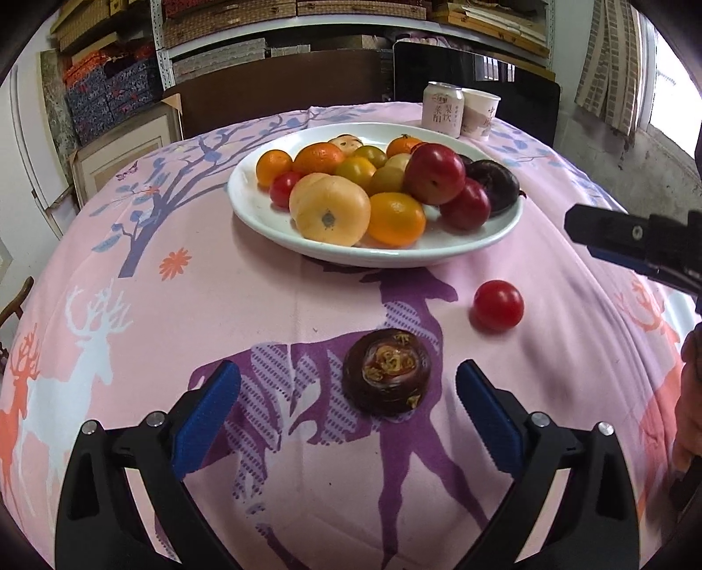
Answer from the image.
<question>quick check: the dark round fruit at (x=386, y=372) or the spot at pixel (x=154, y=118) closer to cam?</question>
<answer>Pretty sure it's the dark round fruit at (x=386, y=372).</answer>
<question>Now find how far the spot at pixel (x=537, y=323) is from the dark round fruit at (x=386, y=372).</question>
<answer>My estimate is 115 millimetres.</answer>
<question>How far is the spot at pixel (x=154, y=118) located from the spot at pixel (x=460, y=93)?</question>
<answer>That's roughly 1097 millimetres.</answer>
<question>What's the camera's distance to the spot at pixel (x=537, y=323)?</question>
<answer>I'd say 144 millimetres.</answer>
